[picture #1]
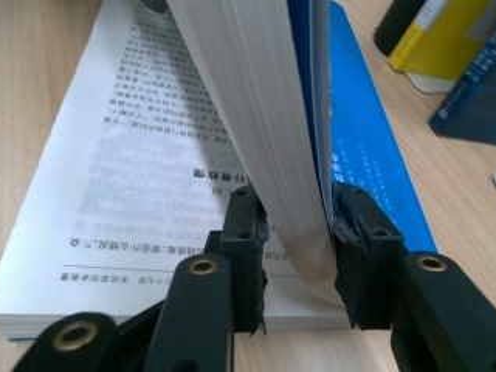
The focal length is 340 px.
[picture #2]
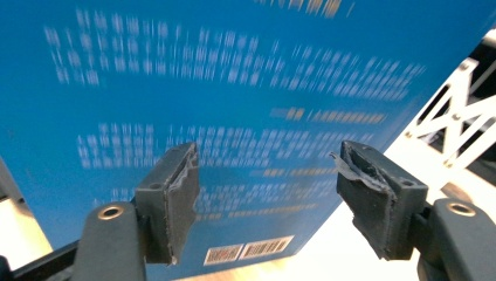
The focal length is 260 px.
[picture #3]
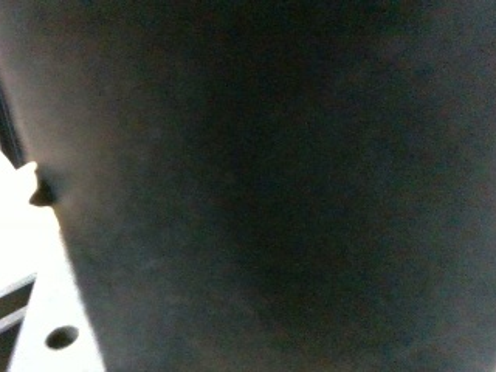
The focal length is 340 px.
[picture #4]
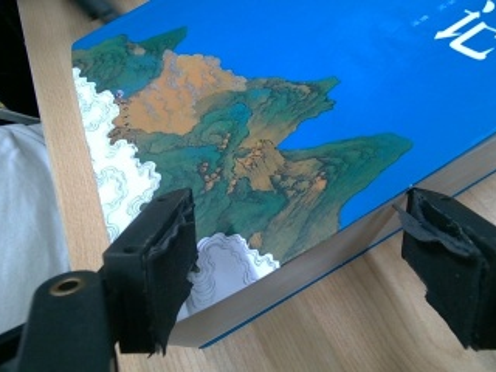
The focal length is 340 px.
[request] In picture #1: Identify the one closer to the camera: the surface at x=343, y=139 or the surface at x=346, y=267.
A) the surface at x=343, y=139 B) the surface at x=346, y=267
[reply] B)
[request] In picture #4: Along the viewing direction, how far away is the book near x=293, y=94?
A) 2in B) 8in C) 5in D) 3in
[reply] C)
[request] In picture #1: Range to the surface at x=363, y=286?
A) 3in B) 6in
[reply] A)
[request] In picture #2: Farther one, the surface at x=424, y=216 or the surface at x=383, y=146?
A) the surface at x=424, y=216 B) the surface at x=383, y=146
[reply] B)
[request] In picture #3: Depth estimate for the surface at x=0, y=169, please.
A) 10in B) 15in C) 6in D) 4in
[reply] A)
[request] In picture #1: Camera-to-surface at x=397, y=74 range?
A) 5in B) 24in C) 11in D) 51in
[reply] C)
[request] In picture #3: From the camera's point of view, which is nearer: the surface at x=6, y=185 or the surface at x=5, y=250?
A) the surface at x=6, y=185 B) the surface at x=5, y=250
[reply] A)
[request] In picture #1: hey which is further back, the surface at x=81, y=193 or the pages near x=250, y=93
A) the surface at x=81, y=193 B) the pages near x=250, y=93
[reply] A)
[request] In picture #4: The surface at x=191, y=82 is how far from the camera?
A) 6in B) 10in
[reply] A)
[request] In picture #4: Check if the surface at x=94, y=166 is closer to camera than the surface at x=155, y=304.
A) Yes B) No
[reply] B)
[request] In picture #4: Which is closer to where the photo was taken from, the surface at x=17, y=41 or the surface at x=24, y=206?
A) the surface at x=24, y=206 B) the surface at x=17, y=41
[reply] A)
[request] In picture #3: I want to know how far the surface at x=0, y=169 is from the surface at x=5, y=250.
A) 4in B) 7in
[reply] A)
